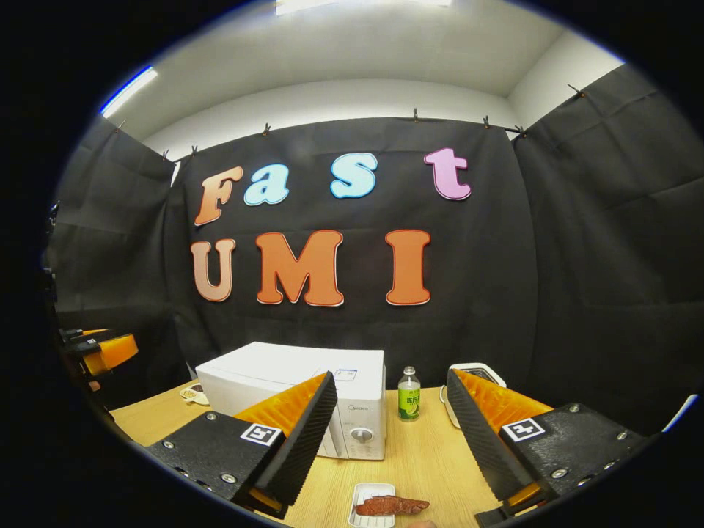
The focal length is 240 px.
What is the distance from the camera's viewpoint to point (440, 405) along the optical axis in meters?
0.585

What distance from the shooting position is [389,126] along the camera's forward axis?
3.009 ft

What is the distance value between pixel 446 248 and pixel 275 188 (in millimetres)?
753

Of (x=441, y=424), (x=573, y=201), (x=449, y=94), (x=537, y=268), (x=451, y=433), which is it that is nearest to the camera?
(x=451, y=433)

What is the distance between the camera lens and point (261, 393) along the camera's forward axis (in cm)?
36.6

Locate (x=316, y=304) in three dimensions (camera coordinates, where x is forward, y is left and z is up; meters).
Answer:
(0.850, 0.134, -0.169)

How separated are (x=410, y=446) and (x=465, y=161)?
117.8 centimetres

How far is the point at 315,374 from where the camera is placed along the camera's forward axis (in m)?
0.440

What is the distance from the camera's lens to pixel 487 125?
884 mm

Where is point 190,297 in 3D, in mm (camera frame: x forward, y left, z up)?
(868, 741, -160)

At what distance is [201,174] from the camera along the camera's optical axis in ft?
2.962

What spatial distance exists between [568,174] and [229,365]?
4.421ft

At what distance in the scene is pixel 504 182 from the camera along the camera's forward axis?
0.823m

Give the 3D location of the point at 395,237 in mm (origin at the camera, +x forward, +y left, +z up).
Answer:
(835, -157, 108)

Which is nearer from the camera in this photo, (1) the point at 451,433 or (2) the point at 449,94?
(1) the point at 451,433

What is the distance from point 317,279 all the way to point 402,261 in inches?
12.69

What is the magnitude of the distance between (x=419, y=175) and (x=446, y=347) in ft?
2.540

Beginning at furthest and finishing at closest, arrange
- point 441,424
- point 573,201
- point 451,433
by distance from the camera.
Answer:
1. point 573,201
2. point 441,424
3. point 451,433

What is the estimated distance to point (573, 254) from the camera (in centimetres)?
58.0

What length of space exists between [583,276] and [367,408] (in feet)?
2.769

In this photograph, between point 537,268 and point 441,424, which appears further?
point 537,268

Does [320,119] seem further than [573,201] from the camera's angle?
Yes

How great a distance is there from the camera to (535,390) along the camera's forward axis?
61.5 cm
